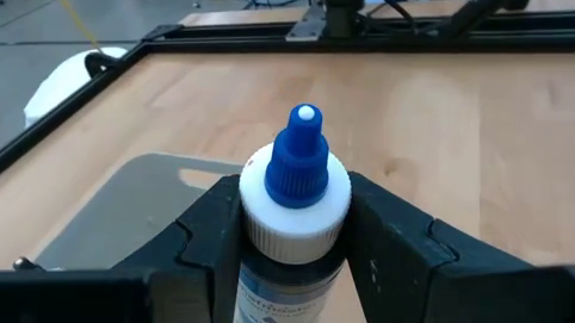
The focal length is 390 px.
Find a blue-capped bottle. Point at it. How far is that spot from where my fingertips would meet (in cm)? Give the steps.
Where the fingertips would meet: pixel (286, 184), depth ≈ 11.0 cm
Blue-capped bottle: pixel (294, 176), depth ≈ 8.3 cm
Forward = object depth − fingertip depth = 8.3 − 11.0 = -2.7 cm
Right of the fingertips ≈ -0.1 cm
Down from the fingertips ≈ -0.6 cm
Distance = √(forward² + right² + down²) = √((-2.7)² + (-0.1)² + (-0.6)²) = 2.8 cm
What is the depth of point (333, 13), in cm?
53.5
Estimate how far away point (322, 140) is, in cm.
8.4
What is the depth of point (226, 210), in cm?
8.1
